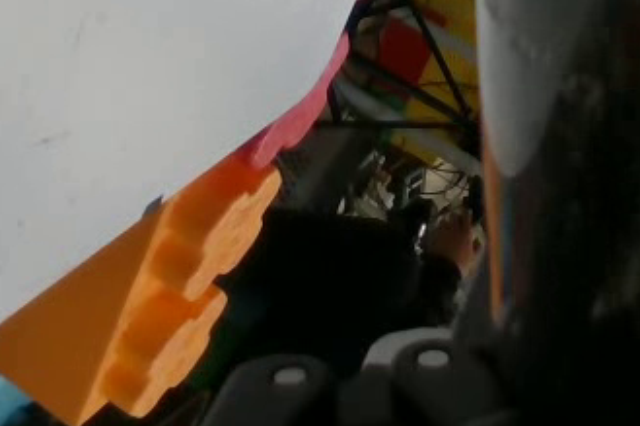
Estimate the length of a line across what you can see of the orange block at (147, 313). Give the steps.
True size: about 23.4 cm
Edges: (35, 398), (259, 230)
Size in pixels = sqrt((259 - 35)^2 + (398 - 230)^2) = 280 px
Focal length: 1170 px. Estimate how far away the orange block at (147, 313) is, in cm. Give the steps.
Distance from the camera = focal length * true size / size in pixels = 1170 * 23.4 / 280 = 97.8 cm
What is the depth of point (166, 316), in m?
0.983
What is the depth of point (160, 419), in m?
1.263
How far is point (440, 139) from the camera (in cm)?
259.4
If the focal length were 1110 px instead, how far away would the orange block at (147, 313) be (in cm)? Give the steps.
Distance from the camera = focal length * true size / size in pixels = 1110 * 23.4 / 280 = 92.8 cm
